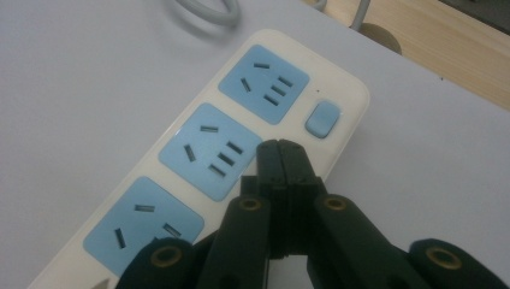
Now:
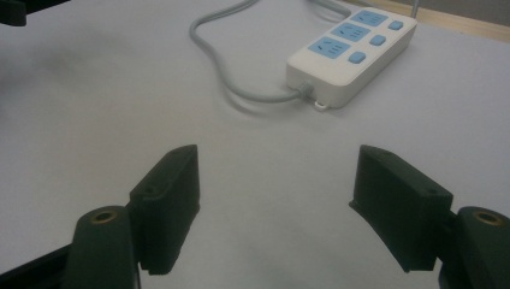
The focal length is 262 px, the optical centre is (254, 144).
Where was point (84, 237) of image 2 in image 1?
on the gripper
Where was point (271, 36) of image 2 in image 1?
[52, 93]
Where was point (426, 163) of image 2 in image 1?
out of view
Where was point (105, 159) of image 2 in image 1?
out of view
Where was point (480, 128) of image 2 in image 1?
out of view
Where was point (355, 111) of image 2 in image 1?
out of view
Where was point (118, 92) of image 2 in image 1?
out of view
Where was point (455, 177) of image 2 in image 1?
out of view
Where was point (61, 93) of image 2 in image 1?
out of view
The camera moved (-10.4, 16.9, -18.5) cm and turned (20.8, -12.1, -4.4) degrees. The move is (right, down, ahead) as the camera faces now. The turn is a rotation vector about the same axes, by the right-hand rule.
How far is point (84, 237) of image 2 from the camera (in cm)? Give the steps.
Match in image 1: it moves with the camera, so can't triangulate
Estimated depth ~ 5.8 cm
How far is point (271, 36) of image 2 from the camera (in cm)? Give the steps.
Match in image 1: (52, 93)
Lens distortion: small
Without the rotation = (52, 93) rotated by (-20.8, 12.1, 4.4) degrees = (131, 178)
Shift in y = 178 - 36 = 142 px
Pixels from centre = 178 - 144 = 34 px
Depth = (focal length * move down - pixels from centre * move ahead) / shift = (262 * 16.9 - 34 * (-18.5)) / 142 = (4427.8 - (-629)) / 142 = 5056.8 / 142 = 35.6 cm
